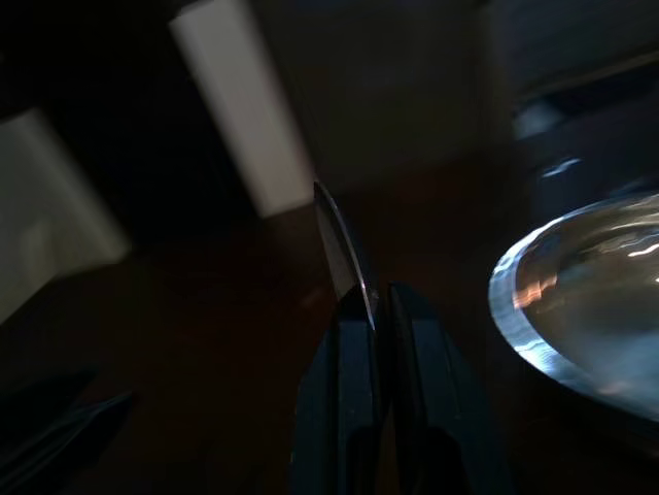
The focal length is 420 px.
> closest to cam between the knife at (340, 249) and point (335, 344)?
Point (335, 344)
> How far into the scene is point (404, 326), counting from the camera?
About 8.5 centimeters
> In this picture, how far from the camera is point (362, 343)?
About 8.1 centimeters
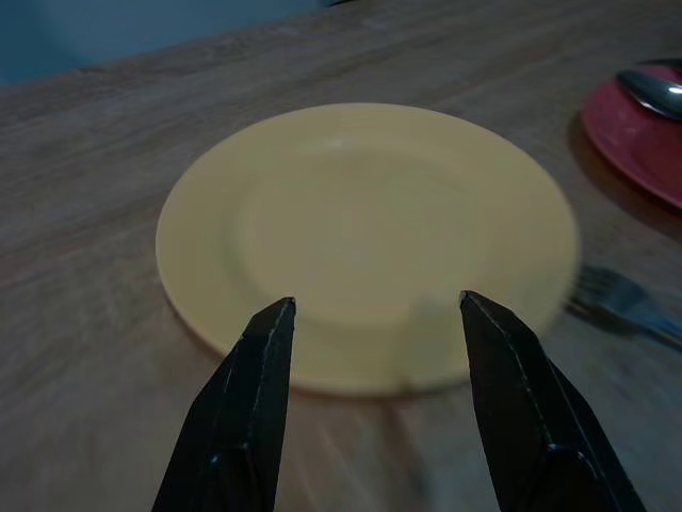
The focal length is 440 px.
> closest to cam between the plate at (362, 236) and point (487, 430)?
Point (487, 430)
> How far into the scene is point (408, 211), counting from the camera?
About 24.2 centimeters
> In this picture, how far from the camera is point (217, 458)?
About 6.3 centimeters
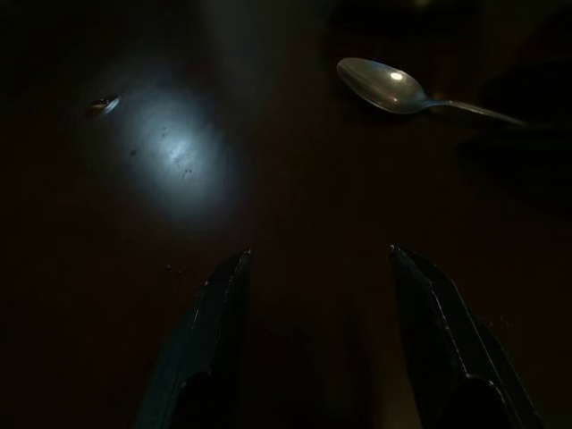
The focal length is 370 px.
> closest to cam between the dark wooden table at (81, 269) and the metal spoon at (393, 92)?
The dark wooden table
> How far into the scene is point (461, 364), counting from the camera?
About 6.6 centimeters
> In this picture, how far from the camera is point (164, 71)?
About 26.8 centimeters
